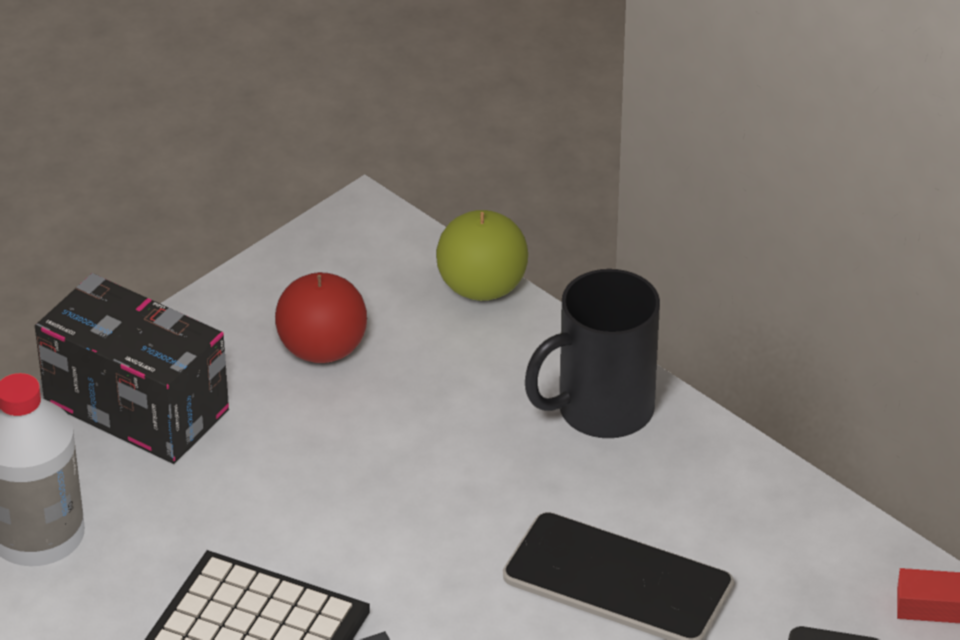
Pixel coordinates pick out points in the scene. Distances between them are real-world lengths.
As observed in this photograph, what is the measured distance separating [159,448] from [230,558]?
13.0 centimetres

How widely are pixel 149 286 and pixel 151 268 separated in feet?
0.109

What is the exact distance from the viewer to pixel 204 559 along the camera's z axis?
232.4 cm

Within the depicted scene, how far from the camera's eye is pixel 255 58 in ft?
14.048

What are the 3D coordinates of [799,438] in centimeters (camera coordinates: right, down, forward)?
(29.4, 10.9, 298.1)

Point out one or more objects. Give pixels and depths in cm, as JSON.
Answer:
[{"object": "box", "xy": [133, 367], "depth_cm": 237.4}, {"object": "mug", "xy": [603, 354], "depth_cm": 237.8}]

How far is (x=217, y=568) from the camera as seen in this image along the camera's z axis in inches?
91.08

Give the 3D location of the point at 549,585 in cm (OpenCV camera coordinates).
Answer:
(5.0, 19.0, 231.3)

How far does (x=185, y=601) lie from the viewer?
7.513 ft

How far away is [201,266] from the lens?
3974mm

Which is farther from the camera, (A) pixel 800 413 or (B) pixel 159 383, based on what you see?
(A) pixel 800 413

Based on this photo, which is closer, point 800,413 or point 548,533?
point 548,533

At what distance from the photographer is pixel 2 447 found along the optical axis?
89.42 inches

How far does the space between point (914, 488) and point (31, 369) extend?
4.338ft

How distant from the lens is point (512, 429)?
2.443 metres

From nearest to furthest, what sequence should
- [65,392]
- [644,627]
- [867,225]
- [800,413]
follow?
[644,627]
[65,392]
[867,225]
[800,413]

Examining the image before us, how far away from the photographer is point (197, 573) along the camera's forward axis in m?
2.314

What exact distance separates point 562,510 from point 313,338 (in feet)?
0.781
